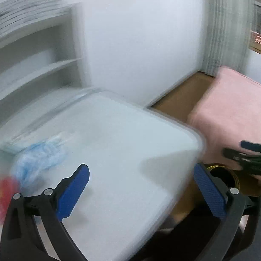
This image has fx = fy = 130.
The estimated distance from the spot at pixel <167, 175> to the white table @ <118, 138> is 13.0 centimeters.
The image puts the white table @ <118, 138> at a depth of 28.8 centimeters.
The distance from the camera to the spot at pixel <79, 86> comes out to 49.7 centimeters.
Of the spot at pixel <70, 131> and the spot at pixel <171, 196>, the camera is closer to the spot at pixel <171, 196>.
